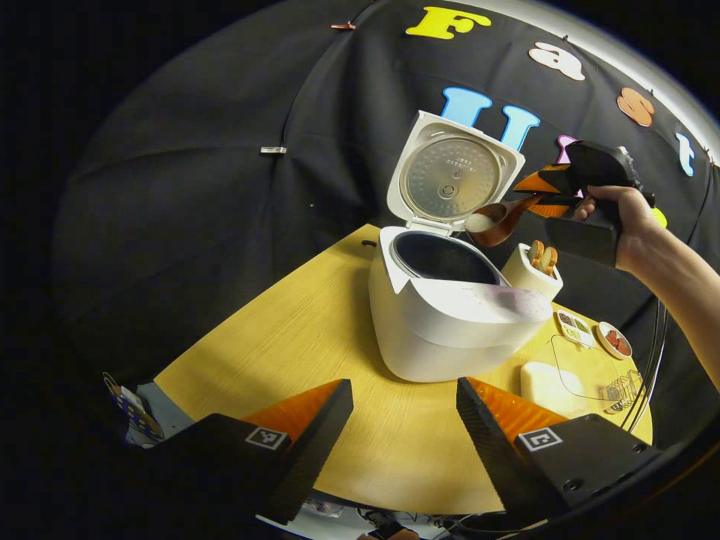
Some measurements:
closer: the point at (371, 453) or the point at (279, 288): The point at (371, 453)
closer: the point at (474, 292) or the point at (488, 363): The point at (474, 292)
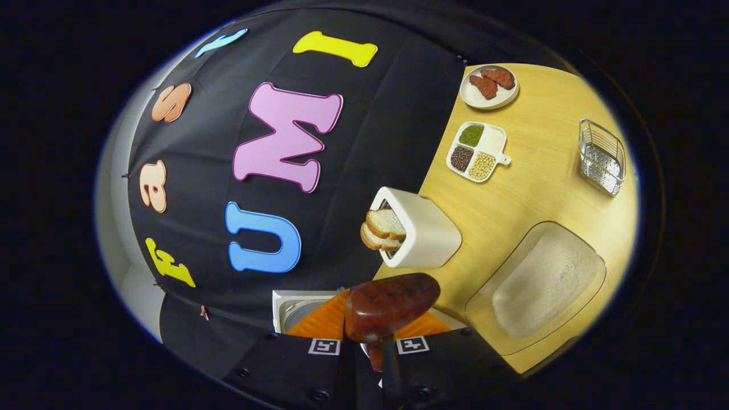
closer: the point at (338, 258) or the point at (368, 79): The point at (368, 79)
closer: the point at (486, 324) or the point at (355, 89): The point at (486, 324)
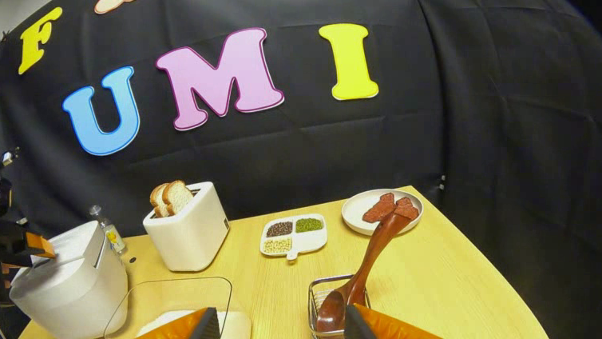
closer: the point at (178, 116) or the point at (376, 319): The point at (376, 319)
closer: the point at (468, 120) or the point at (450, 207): The point at (468, 120)
